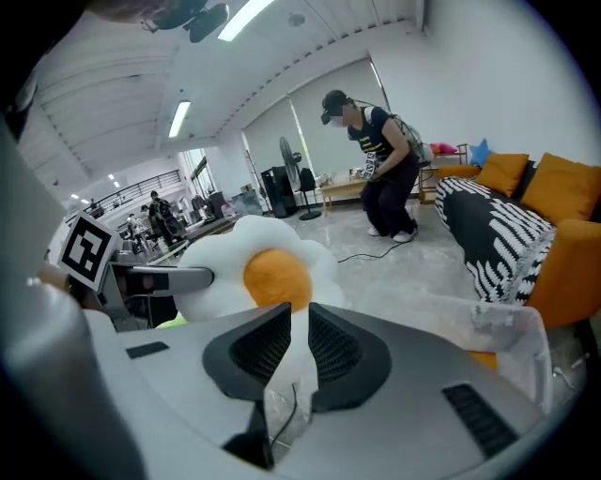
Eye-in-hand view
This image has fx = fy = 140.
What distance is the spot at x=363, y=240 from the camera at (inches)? About 50.6 in.
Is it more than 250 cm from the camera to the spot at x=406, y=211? No.
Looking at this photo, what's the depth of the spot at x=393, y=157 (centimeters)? About 80.7 cm.
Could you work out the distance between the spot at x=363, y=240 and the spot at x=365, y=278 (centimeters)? About 51.9 cm.
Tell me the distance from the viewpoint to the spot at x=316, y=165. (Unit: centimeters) About 273.4 cm.
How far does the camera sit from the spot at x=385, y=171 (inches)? About 35.1 in.
